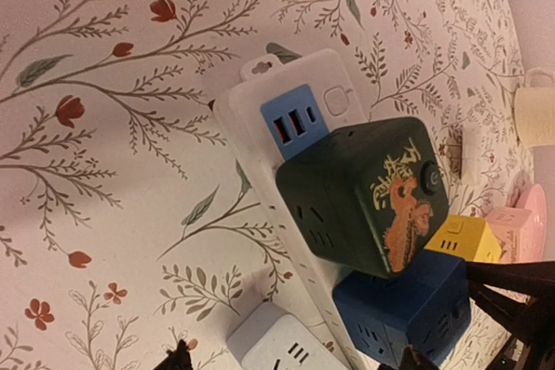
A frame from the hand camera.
If the plug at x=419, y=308 were nudged slightly to the left from the camera's view, would the plug and the white power strip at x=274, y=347 end up closer together or further apart?
closer together
If the image is turned a quarter turn counterclockwise, does the plug end up lower or higher than the white power strip?
higher
